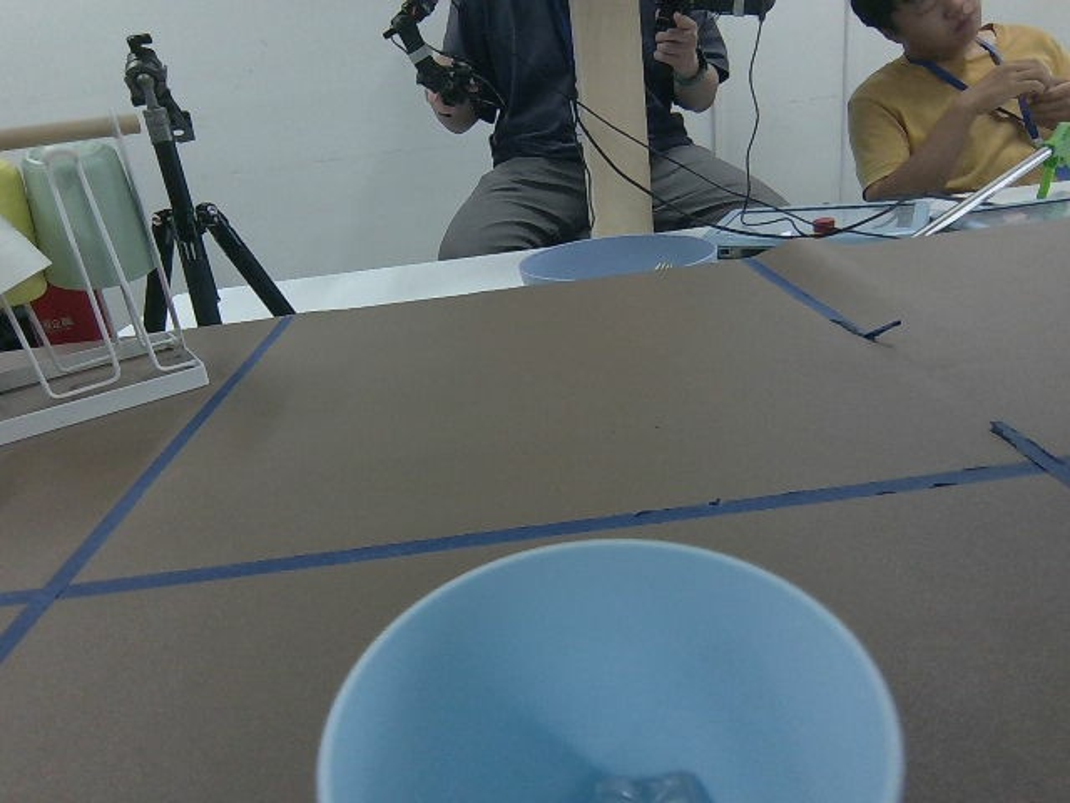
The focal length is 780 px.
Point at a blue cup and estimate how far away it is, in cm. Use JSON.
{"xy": [565, 668], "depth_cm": 14.5}
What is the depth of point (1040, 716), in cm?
19.7
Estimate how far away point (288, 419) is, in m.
0.452
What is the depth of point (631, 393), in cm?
42.8
